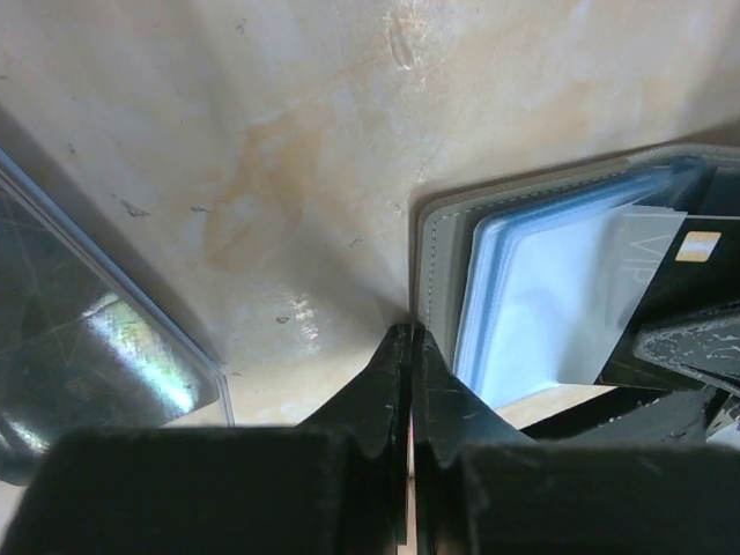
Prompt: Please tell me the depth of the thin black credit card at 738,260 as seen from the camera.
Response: 138 mm

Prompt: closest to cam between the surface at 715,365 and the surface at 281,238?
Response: the surface at 281,238

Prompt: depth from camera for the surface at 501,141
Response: 111 mm

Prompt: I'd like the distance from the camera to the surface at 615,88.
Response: 111 mm

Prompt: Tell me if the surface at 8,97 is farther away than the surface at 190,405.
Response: no

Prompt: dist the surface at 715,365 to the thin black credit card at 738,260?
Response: 33 mm

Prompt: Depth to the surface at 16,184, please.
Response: 87 mm

